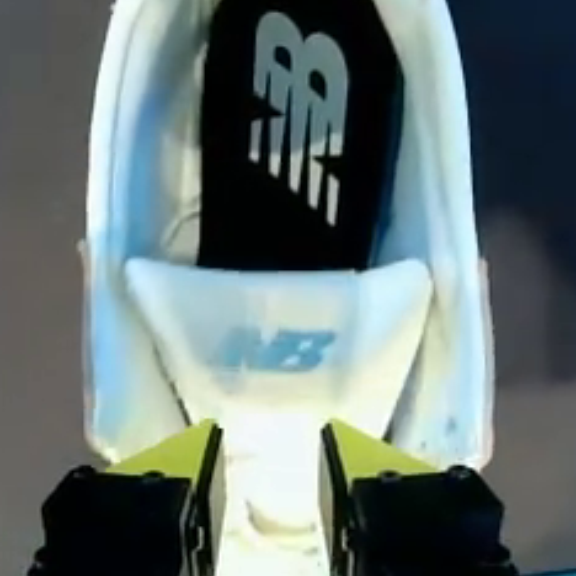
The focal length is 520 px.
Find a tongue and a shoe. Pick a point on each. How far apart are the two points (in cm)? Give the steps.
Tongue: pixel (264, 353), depth ≈ 10.6 cm
Shoe: pixel (237, 89), depth ≈ 14.8 cm
Difference in the image plane ≈ 6.6 cm
Depth difference = 14.8 - 10.6 = 4.2 cm
Straight-line distance = √(difference in the image plane² + depth difference²) = √(6.6² + 4.2²) = 7.8 cm
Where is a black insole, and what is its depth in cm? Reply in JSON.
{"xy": [304, 82], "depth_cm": 14.1}
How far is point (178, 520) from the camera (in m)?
0.08
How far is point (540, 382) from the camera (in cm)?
21.3
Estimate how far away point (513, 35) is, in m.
0.17
